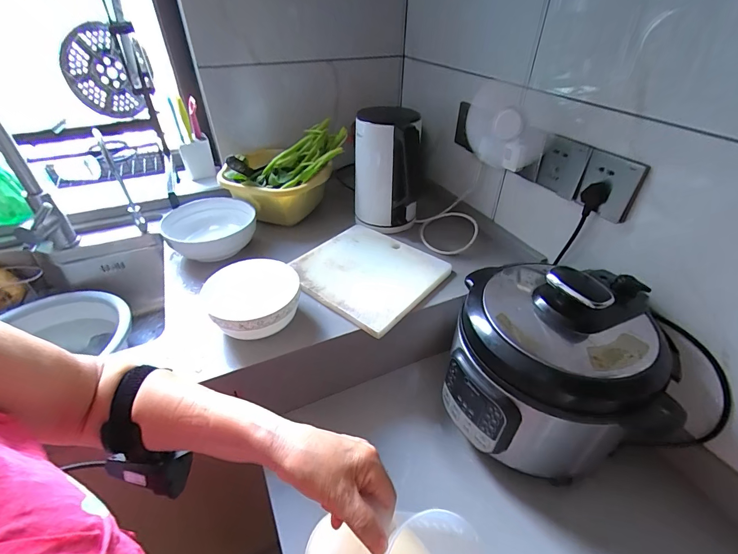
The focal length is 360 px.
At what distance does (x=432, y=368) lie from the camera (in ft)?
2.380

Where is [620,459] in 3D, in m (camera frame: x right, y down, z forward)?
(0.399, 0.290, 0.566)

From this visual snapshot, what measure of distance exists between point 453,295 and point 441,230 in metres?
0.206

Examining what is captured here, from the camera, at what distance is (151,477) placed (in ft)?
1.128

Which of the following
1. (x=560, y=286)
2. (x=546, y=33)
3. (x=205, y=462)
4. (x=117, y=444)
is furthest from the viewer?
(x=546, y=33)

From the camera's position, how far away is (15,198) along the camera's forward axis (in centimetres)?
81.2

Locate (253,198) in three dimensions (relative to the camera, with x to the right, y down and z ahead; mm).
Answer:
(-259, -176, 802)

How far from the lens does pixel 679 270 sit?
0.601 m

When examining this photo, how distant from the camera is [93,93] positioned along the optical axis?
0.849 meters

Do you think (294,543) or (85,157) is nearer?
(294,543)

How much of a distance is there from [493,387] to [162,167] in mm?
923

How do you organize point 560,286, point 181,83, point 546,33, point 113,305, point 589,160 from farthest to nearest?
1. point 546,33
2. point 181,83
3. point 113,305
4. point 589,160
5. point 560,286

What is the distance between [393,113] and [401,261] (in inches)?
12.51

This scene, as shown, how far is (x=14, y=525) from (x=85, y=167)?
91.2 centimetres

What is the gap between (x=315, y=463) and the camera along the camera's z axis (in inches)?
10.90

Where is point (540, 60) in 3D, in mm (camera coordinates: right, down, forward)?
(732, -927, 1529)

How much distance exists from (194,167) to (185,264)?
45.9 centimetres

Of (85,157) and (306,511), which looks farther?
(85,157)

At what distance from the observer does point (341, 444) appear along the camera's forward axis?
29.1cm

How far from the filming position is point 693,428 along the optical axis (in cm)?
53.2

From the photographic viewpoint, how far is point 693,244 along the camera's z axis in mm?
585

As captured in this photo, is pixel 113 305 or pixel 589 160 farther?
pixel 113 305

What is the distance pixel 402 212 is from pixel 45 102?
819mm
